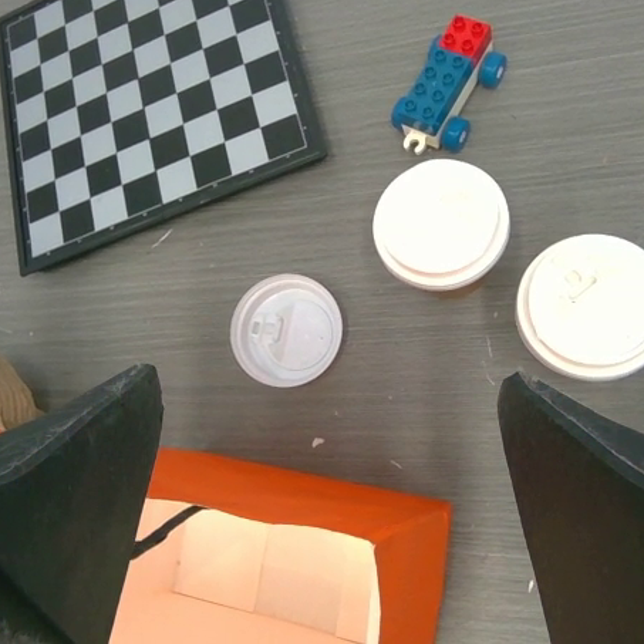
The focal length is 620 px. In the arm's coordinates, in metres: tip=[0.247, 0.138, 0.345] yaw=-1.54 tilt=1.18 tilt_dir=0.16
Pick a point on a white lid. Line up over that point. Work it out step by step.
White lid: pixel (287, 323)
Where the gripper would land: (464, 457)
Gap right in the picture ≈ -0.138 m
Gap up in the picture ≈ 0.110 m
Picture right, in the arm's axes = (cos(yaw), sin(yaw)) = (cos(-1.54), sin(-1.54)) = (0.031, -1.000)
Picture up, in the arm's axes = (-sin(yaw), cos(yaw)) = (1.000, 0.031)
Move = gap right × picture right + gap up × picture up = -0.138 × (0.031, -1.000) + 0.110 × (1.000, 0.031) = (0.106, 0.141) m
Goal = tip + move = (0.247, 0.138) + (0.106, 0.141) = (0.353, 0.279) m
Length of the move = √(0.106² + 0.141²) = 0.176 m
Lined up before moving (within 0.02 m)? 0.176 ≥ 0.02, so no
